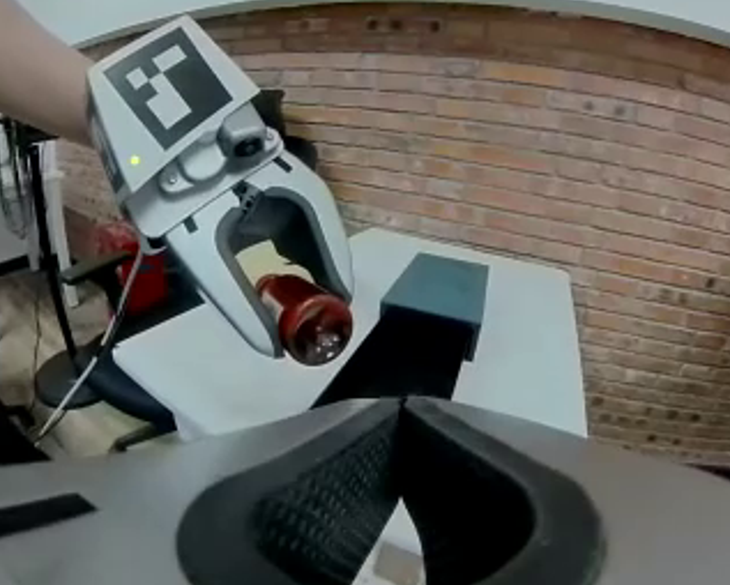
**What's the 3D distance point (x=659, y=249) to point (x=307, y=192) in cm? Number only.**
104.1

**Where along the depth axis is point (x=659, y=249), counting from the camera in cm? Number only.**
79.0

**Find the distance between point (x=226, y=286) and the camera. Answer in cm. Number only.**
20.0

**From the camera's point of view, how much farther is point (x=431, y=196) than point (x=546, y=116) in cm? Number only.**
22.4

